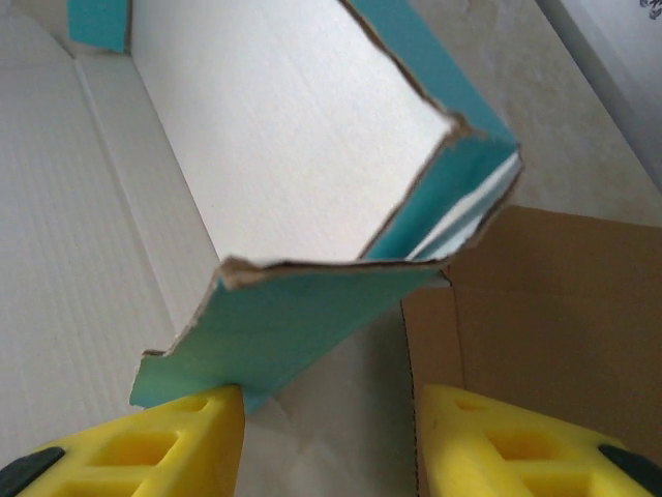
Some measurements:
TCP to the box located at (543,325) along tool axis	88 mm
lateral move to align with the box located at (543,325)	right by 100 mm
